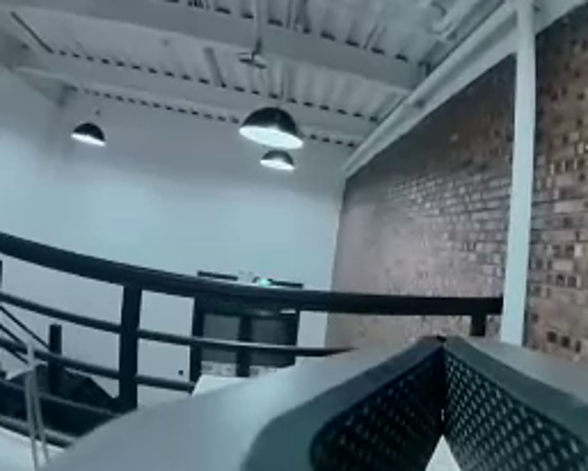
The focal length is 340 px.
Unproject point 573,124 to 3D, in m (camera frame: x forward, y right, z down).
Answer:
(1.045, 1.118, -0.441)

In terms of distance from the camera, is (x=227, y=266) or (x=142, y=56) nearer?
(x=142, y=56)

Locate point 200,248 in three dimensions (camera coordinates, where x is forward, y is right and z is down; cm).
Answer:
(656.0, -165.4, 23.5)

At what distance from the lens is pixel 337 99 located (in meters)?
4.533

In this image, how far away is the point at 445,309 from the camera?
139.2 cm

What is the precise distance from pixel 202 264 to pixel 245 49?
14.262 feet

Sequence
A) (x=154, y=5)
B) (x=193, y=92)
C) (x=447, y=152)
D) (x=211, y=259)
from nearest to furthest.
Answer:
1. (x=447, y=152)
2. (x=154, y=5)
3. (x=193, y=92)
4. (x=211, y=259)

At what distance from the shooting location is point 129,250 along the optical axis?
6.425m

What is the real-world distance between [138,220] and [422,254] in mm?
5340

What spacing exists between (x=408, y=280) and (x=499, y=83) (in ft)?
5.873

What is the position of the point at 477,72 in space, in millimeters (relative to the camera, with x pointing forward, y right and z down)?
(1952, 1190, -1128)

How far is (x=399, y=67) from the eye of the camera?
3.019m

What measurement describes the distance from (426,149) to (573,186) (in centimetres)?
181.1

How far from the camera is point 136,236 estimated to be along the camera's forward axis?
21.126 feet

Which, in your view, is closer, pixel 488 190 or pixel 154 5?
pixel 488 190

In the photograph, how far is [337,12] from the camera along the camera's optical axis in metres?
2.571

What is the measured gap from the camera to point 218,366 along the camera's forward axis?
729.5 cm

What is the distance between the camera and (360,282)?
4549mm

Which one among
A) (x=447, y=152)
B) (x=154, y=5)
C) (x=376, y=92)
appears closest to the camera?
(x=447, y=152)

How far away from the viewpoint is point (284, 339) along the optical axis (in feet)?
23.856

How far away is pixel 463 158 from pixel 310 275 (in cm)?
492.7

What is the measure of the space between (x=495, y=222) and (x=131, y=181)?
6.217m

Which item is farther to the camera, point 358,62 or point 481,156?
point 358,62
